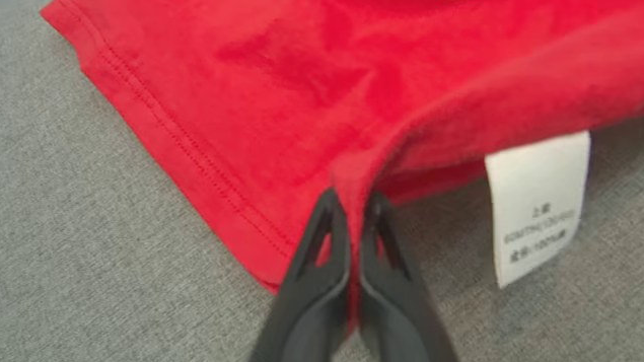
Q1. Depth reading at the spot at 610,243?
a: 324 mm b: 156 mm
A1. b

Q2. How far is the spot at 610,243 from the spot at 441,79?
a: 236 mm b: 83 mm c: 140 mm
A2. b

Q3. What's the z-distance of the spot at 441,79 from the camera?
a: 105 mm b: 58 mm c: 191 mm
A3. c

Q4. depth of the spot at 476,53
a: 415 mm b: 192 mm c: 88 mm d: 899 mm
A4. b

Q5. What's the depth of the spot at 180,100 in this frame?
a: 125 mm b: 380 mm c: 71 mm d: 218 mm
A5. d

Q6. How far from the camera would you say the spot at 429,210 is?
a: 85 mm b: 174 mm
A6. b

Q7. how far the spot at 585,218 from the spot at 476,53
a: 162 mm b: 74 mm c: 34 mm
A7. b

